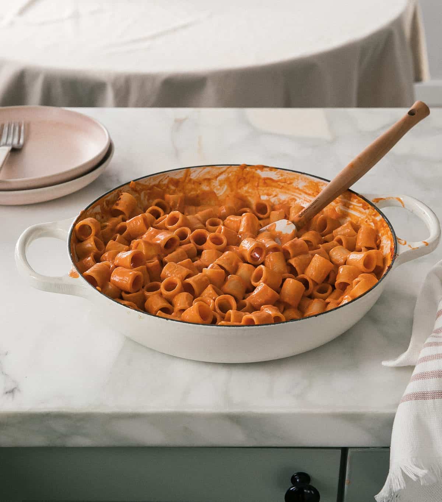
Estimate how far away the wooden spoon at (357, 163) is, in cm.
88.9
